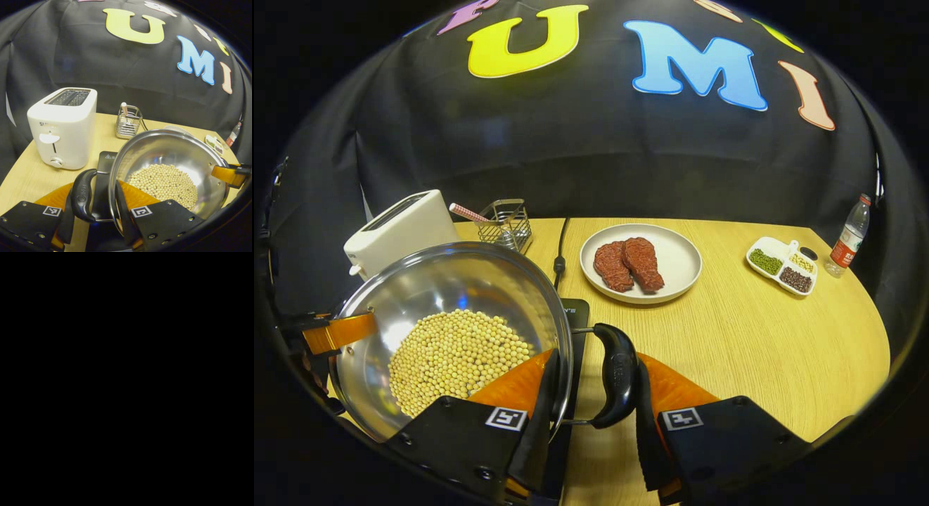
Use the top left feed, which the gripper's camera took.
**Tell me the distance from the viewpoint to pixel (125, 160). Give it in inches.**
Roughly 7.3 inches

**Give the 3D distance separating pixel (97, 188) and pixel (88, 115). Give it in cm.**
Roughly 14.3 centimetres

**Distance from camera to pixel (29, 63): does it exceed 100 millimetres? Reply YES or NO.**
YES

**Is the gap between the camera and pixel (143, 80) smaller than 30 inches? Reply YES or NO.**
YES

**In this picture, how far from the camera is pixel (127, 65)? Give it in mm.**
Roughly 462 millimetres

